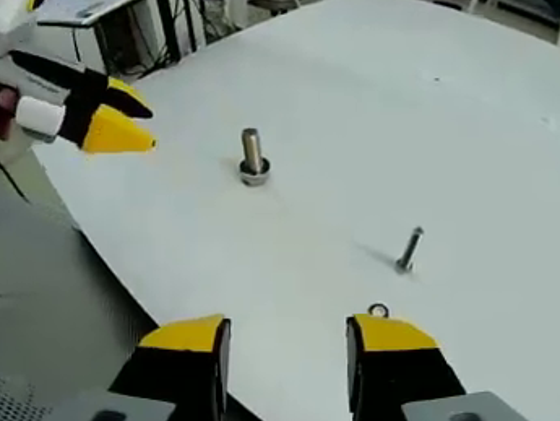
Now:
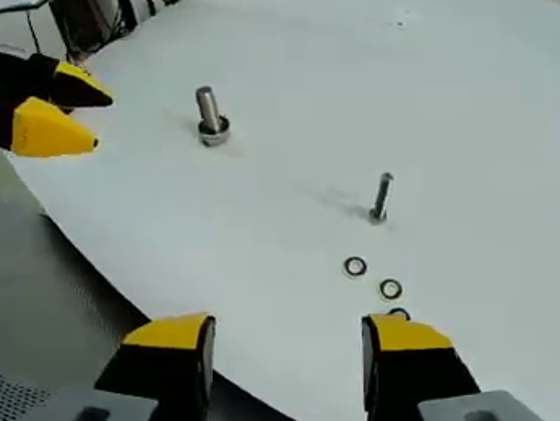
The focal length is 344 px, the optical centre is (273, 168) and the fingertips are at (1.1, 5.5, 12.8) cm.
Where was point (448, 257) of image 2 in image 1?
[468, 309]
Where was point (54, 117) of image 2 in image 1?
[122, 122]
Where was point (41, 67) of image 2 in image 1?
[97, 81]
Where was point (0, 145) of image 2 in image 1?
[73, 141]
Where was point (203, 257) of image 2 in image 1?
[234, 291]
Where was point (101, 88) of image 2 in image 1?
[147, 106]
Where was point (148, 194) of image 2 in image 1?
[186, 225]
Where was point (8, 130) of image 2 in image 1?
[84, 129]
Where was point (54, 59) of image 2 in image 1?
[104, 76]
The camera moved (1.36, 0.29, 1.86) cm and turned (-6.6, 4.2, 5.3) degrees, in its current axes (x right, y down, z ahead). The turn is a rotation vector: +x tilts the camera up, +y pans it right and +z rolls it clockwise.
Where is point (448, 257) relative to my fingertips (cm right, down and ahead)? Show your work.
Match in image 1: (468, 309)
Lens distortion: too large to triangulate
Depth ≈ 26.5 cm
Right of the camera ≈ 15.3 cm
Down from the camera ≈ 7.8 cm
Offset = (right, down, depth) - fingertips = (15.3, 7.8, 26.5) - (1.1, 5.5, 12.8) = (14.2, 2.3, 13.7) cm
Between the fingers? no
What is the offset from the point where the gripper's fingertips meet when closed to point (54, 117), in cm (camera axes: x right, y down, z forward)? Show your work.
Match in image 1: (122, 122)
Lens distortion: too large to triangulate
Depth ≈ 15.2 cm
Right of the camera ≈ -11.5 cm
Down from the camera ≈ -2.7 cm
Offset = (right, down, depth) - fingertips = (-11.5, -2.7, 15.2) - (1.1, 5.5, 12.8) = (-12.6, -8.2, 2.4) cm
Between the fingers? no
